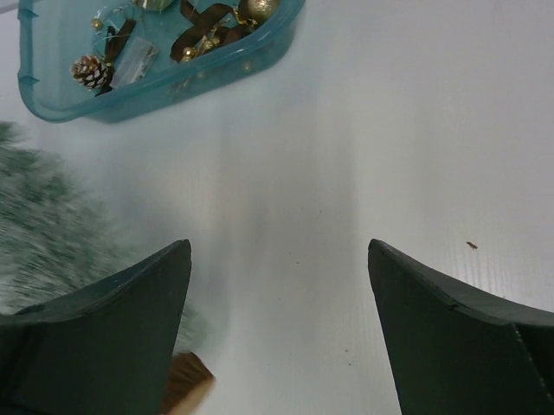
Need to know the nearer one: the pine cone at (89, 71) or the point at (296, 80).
The closer one is the point at (296, 80).

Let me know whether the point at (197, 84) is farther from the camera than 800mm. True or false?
false

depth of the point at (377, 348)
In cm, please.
32cm from the camera.

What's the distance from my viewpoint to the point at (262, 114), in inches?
Roughly 16in from the viewpoint.

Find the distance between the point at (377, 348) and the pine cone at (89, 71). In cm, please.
Straight line: 49cm.

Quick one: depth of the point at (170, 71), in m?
About 0.35m.

